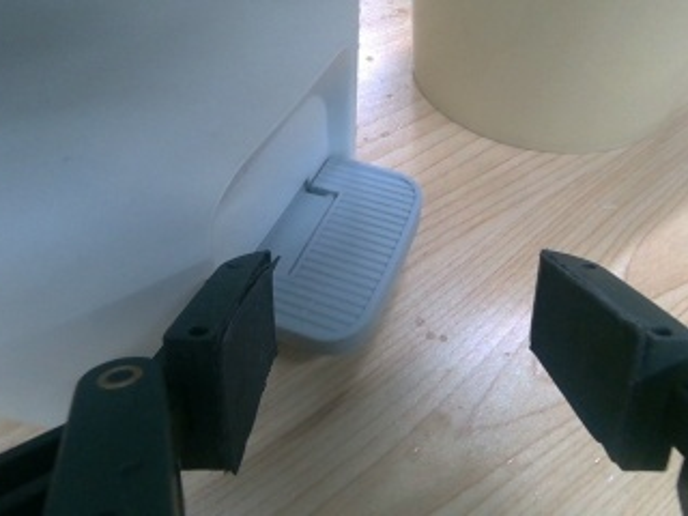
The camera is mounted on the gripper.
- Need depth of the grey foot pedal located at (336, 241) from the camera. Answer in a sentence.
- The grey foot pedal located at (336, 241) lies at roughly 164 mm from the camera.
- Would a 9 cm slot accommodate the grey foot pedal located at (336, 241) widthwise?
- Yes
